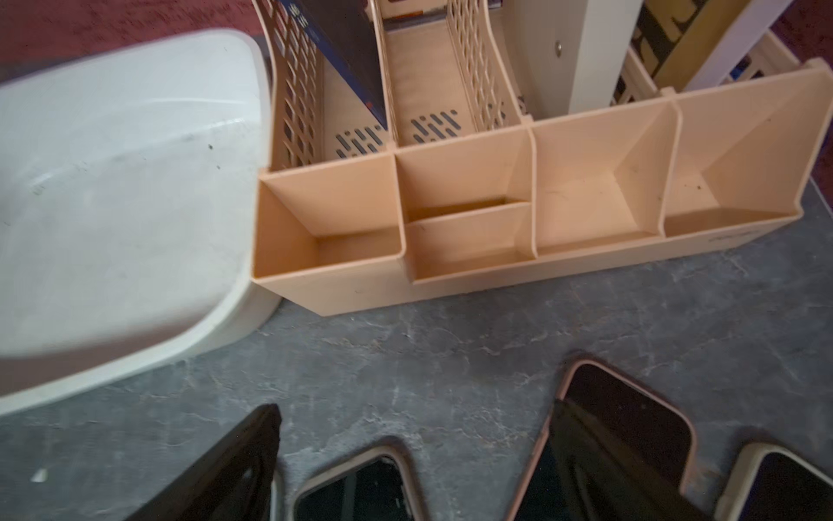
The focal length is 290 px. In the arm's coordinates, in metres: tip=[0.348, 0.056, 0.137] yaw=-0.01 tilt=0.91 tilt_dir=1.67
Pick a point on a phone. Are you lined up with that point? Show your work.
Phone: pixel (365, 489)
Spot straight below the gripper: (436, 414)
Offset right in the image ~ -0.047 m
Offset up in the image ~ -0.041 m
Image right, in the arm's axes = (cos(yaw), sin(yaw)) = (cos(-0.01), sin(-0.01)) = (1.000, -0.010)
Image up, in the arm's axes = (-sin(yaw), cos(yaw)) = (0.010, 1.000)
Move = offset right * image right + offset up * image up = -0.047 * (1.000, -0.010) + (-0.041) * (0.010, 1.000) = (-0.047, -0.041) m
Goal = tip + move = (0.348, 0.056) + (-0.047, -0.041) = (0.301, 0.015) m
Length of the move = sqrt((-0.047)**2 + (-0.041)**2) = 0.062 m
Lined up (within 0.02 m)? 0.062 >= 0.02, so no
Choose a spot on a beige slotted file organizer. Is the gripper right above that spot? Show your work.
Beige slotted file organizer: pixel (513, 207)
Spot straight below the gripper: (436, 414)
Offset right in the image ~ 0.057 m
Offset up in the image ~ 0.112 m
Image right, in the arm's axes = (cos(yaw), sin(yaw)) = (cos(-0.01), sin(-0.01)) = (1.000, -0.010)
Image up, in the arm's axes = (-sin(yaw), cos(yaw)) = (0.010, 1.000)
Move = offset right * image right + offset up * image up = 0.057 * (1.000, -0.010) + 0.112 * (0.010, 1.000) = (0.058, 0.111) m
Goal = tip + move = (0.348, 0.056) + (0.058, 0.111) = (0.406, 0.167) m
Length of the move = sqrt(0.058**2 + 0.111**2) = 0.125 m
Lined up (within 0.02 m)? 0.125 >= 0.02, so no
